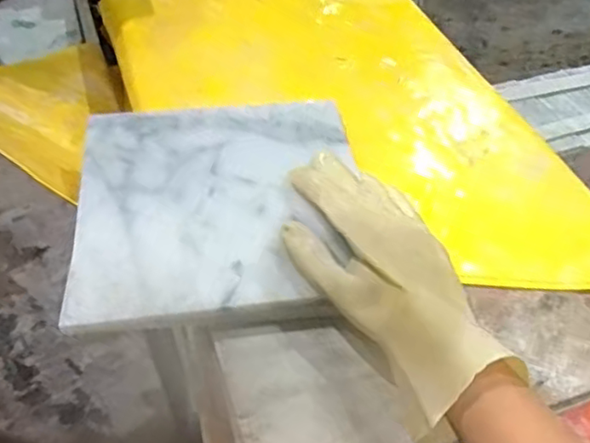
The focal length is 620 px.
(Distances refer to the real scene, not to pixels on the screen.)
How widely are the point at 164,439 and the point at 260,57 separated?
691mm

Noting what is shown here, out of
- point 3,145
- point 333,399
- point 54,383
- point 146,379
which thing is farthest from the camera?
point 146,379

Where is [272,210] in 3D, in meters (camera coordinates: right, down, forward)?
(-0.016, -0.007, 0.433)

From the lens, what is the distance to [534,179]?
0.490m

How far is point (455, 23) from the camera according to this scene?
1.625 meters

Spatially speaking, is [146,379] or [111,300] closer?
[111,300]

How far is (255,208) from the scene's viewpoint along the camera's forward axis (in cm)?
43.4

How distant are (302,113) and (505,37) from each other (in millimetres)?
1352

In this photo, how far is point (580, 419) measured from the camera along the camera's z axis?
0.947 meters

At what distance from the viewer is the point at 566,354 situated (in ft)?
1.257

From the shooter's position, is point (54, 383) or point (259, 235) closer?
point (259, 235)

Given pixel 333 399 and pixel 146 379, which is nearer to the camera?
pixel 333 399

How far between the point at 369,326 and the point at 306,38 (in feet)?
1.211

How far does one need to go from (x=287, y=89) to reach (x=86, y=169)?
19.8 cm

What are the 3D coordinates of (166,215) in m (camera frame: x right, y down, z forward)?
(-0.089, -0.004, 0.432)

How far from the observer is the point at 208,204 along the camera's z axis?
0.438m

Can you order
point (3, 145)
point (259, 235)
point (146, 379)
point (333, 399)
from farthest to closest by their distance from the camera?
point (146, 379) → point (3, 145) → point (259, 235) → point (333, 399)

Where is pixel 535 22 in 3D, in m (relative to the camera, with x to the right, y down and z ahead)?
(0.653, -0.539, 1.666)

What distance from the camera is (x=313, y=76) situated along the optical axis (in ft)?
1.897

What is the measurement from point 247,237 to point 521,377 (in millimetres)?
191

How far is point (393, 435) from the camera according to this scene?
34.3cm

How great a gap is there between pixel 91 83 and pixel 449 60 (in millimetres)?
383

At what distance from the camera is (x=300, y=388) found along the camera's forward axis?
1.192 ft
